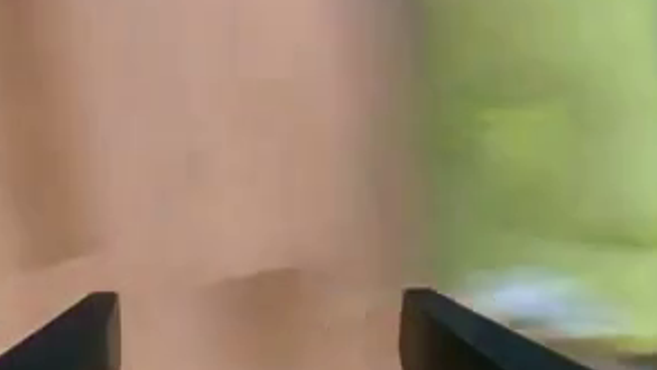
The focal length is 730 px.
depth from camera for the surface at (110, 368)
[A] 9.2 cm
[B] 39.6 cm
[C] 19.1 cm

[A]

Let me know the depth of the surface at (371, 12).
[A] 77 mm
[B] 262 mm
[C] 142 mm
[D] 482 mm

[B]

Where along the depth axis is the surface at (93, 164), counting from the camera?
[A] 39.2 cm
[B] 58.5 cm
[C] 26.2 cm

[C]

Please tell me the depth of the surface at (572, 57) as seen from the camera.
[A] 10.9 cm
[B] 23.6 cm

[B]

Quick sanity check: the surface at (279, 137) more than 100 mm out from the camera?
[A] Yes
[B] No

[A]

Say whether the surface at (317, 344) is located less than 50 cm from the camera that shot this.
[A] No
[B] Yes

[B]

